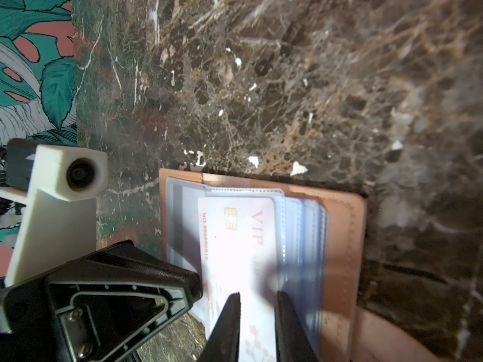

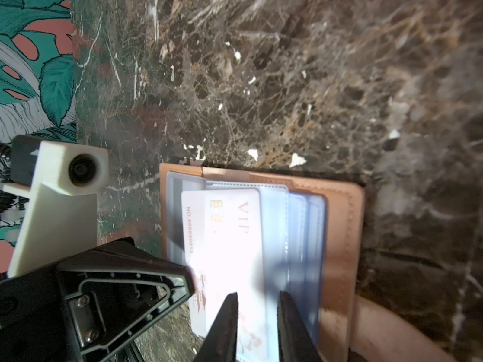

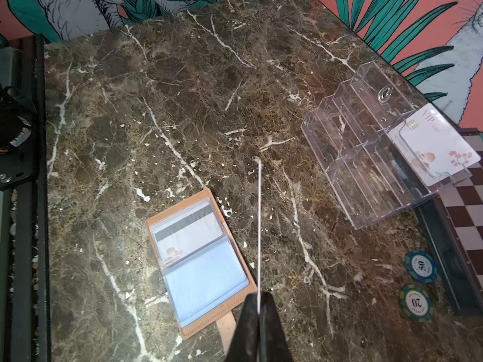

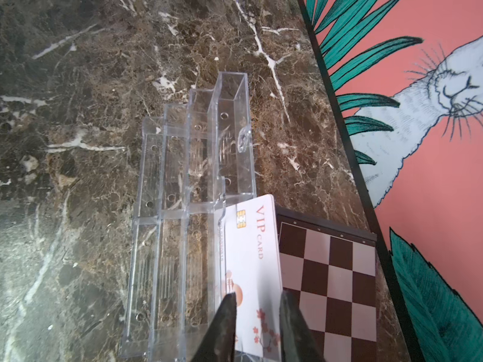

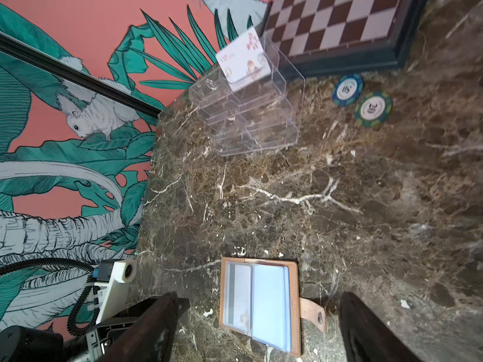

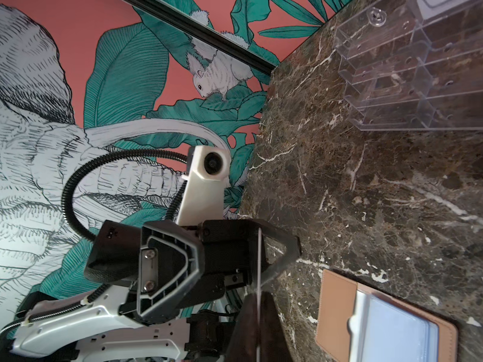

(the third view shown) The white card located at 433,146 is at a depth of 23.7 cm.
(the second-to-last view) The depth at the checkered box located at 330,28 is 26.5 cm.
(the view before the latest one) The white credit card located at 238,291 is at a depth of 32.7 cm.
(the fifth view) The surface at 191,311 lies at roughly 42.7 cm from the camera.
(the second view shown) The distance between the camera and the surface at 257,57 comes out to 11.0 cm.
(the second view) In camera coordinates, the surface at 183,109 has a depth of 16.6 cm.
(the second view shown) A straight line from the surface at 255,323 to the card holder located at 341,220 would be 6.5 cm long.
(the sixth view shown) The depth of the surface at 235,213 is 81.1 cm.
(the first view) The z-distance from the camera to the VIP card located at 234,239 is 10.9 cm.
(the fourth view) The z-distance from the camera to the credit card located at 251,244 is 13.0 cm.
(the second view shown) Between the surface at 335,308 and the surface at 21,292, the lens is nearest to the surface at 335,308.
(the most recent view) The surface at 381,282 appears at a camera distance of 23.5 cm.
